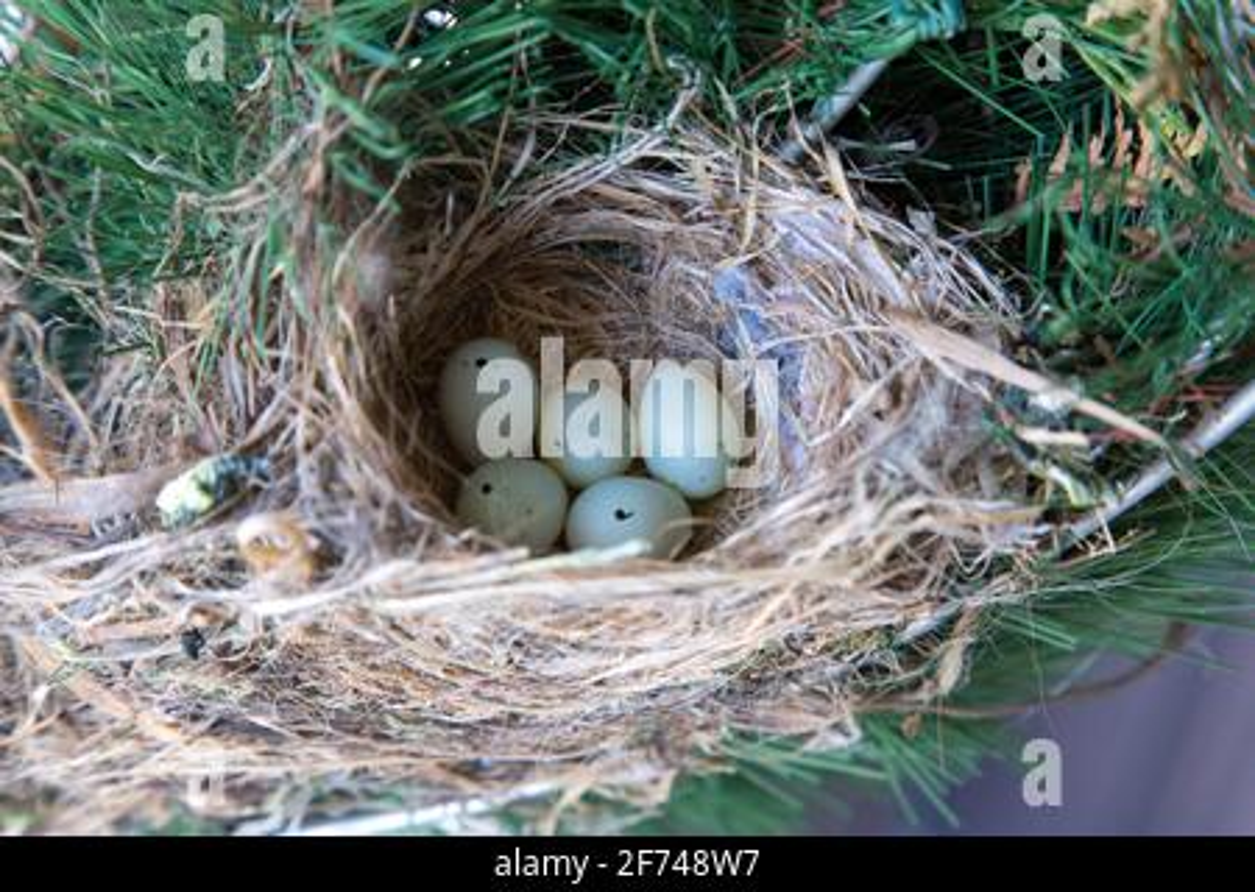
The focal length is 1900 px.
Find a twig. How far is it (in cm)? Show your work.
Location: (835, 110)
Opposite edges: (785, 160), (885, 59)
Span in the image = sqrt((885 - 785)**2 + (160 - 59)**2) = 142 px
Actual span ~ 1.8 cm
Distance from the camera = focal length * actual span / span in the image = 1900 * 1.8 / 142 = 24.1 cm
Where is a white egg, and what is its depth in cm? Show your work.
Location: (687, 430)
Opposite edges: (667, 360), (706, 497)
Span in the image = sqrt((706 - 667)**2 + (497 - 360)**2) = 142 px
Actual span ~ 1.9 cm
Distance from the camera = focal length * actual span / span in the image = 1900 * 1.9 / 142 = 25.4 cm
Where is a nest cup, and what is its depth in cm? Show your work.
Location: (751, 544)
Opposite edges: (601, 756), (757, 154)
Span in the image = sqrt((757 - 601)**2 + (756 - 154)**2) = 622 px
Actual span ~ 8.0 cm
Distance from the camera = focal length * actual span / span in the image = 1900 * 8.0 / 622 = 24.4 cm
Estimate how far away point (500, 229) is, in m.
0.255
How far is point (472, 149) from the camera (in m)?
0.246
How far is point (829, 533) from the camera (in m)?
0.223
